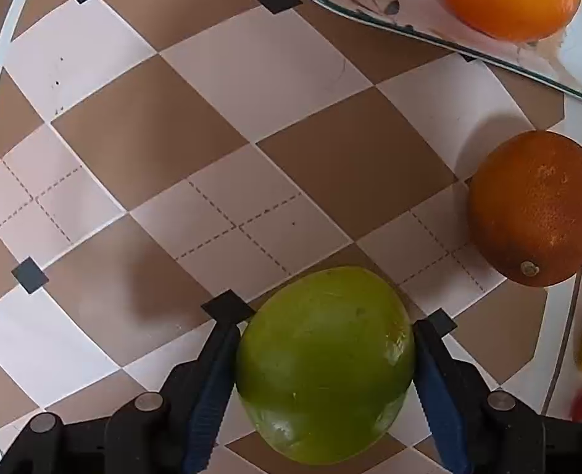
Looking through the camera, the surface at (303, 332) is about ten centimetres away.
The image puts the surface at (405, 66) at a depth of fourteen centimetres.
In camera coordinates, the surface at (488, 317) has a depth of fifteen centimetres.
